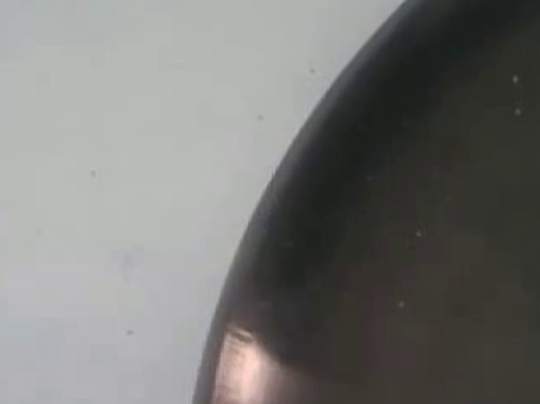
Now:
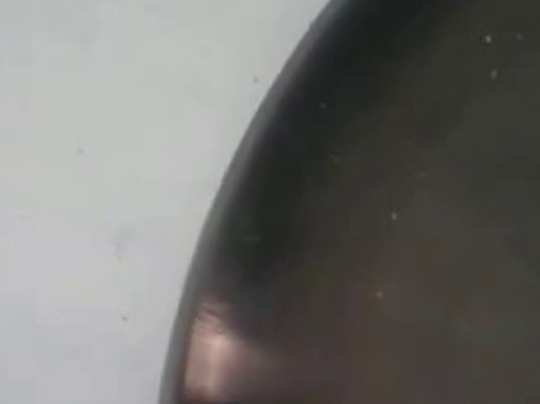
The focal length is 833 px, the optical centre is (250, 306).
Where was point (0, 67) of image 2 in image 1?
[17, 87]
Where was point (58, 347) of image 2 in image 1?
[67, 356]
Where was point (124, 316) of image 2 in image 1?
[131, 330]
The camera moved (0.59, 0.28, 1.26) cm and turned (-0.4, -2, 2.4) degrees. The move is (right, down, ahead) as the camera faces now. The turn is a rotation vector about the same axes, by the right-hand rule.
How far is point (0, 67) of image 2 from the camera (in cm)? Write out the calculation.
Same point in image 1: (17, 87)
Lens distortion: small
Without the rotation = (17, 87) rotated by (0.4, 2, -2.4) degrees = (39, 92)
Disparity in x = 39 - 0 = 39 px
Pixels from centre = 39 - 250 = -211 px
Depth = (focal length * move right - pixels from centre * move ahead) / disparity = (833 * 0.59 - (-211) * 1.26) / 39 = (491.47 - (-265.86)) / 39 = 757.33 / 39 = 19.4 cm
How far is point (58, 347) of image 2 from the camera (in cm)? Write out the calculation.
Same point in image 1: (67, 356)
Lens distortion: small
Without the rotation = (67, 356) rotated by (0.4, 2, -2.4) degrees = (99, 357)
Disparity in x = 99 - 58 = 41 px
Pixels from centre = 99 - 250 = -151 px
Depth = (focal length * move right - pixels from centre * move ahead) / disparity = (833 * 0.59 - (-151) * 1.26) / 41 = (491.47 - (-190.26)) / 41 = 681.73 / 41 = 16.6 cm
